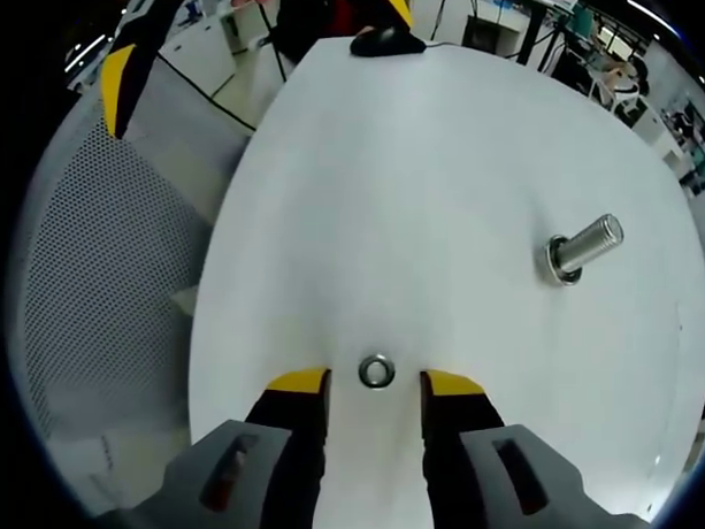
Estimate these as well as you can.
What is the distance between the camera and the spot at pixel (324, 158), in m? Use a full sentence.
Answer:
The distance from the camera to the spot at pixel (324, 158) is 0.172 m.
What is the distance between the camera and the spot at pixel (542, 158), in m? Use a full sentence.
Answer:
The distance from the camera to the spot at pixel (542, 158) is 0.165 m.
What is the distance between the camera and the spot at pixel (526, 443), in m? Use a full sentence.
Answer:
The distance from the camera to the spot at pixel (526, 443) is 0.041 m.
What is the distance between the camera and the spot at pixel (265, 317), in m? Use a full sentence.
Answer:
The distance from the camera to the spot at pixel (265, 317) is 0.135 m.
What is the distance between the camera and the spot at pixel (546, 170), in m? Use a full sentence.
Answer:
The distance from the camera to the spot at pixel (546, 170) is 0.159 m.
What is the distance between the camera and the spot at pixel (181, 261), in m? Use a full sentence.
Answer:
The distance from the camera to the spot at pixel (181, 261) is 0.150 m.
